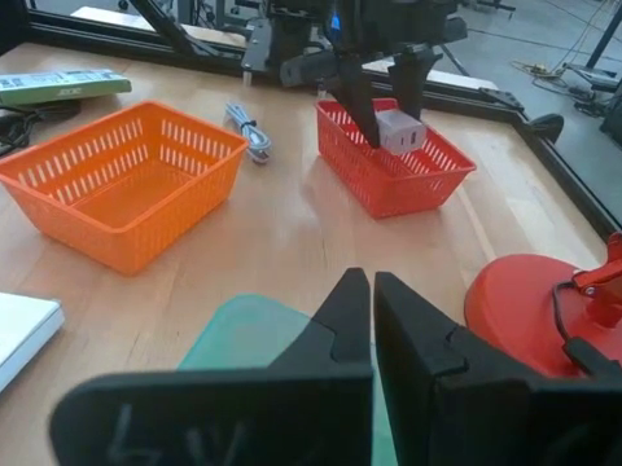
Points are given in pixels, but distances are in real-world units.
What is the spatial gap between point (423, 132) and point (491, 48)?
4.669 meters

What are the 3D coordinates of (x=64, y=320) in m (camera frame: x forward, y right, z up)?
(0.274, -0.155, -0.055)

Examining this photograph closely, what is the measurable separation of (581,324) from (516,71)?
13.901ft

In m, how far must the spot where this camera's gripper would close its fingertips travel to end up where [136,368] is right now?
0.202

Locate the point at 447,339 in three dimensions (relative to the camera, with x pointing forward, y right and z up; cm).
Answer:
(7.0, 2.3, -1.8)

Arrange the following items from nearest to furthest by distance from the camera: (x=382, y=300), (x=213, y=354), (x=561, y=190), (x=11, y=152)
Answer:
(x=382, y=300)
(x=213, y=354)
(x=11, y=152)
(x=561, y=190)

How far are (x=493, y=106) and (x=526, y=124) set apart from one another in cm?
6.4

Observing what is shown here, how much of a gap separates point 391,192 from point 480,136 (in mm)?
303

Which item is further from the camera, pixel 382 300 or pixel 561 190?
pixel 561 190

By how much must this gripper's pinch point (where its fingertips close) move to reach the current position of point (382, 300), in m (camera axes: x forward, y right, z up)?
(-0.019, -0.002, 0.004)

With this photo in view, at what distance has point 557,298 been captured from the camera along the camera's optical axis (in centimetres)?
32.4

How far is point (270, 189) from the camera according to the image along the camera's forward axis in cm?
41.9

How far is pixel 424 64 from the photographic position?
0.392 m

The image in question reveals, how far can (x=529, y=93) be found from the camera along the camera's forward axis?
11.303 ft

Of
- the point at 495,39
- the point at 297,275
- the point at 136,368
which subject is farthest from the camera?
the point at 495,39

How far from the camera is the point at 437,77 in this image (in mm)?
748

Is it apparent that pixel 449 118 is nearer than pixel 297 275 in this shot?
No

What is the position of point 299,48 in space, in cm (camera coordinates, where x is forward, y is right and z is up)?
(58.9, -1.5, 25.8)

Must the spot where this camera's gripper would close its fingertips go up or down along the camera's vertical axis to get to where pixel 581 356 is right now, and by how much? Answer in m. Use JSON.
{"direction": "down", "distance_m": 0.060}

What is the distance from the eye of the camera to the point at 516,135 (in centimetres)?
63.5

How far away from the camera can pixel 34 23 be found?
1.891 ft

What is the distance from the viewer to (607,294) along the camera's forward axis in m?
0.292

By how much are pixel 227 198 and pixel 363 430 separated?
1.224 feet

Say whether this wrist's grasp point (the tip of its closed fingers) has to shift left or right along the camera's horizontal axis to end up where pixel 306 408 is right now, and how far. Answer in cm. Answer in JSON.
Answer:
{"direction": "left", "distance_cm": 1.8}

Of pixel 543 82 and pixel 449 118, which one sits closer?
pixel 449 118

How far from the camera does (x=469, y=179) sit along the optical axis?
19.75 inches

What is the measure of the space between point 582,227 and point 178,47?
1.867 feet
